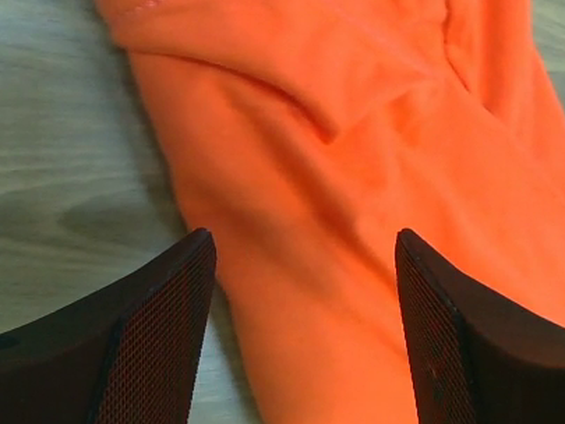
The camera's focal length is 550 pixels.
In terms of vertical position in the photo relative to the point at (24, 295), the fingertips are further up.
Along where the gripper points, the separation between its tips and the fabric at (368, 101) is 48 mm.
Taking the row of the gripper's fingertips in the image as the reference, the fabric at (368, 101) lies above it.
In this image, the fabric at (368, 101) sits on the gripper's right.
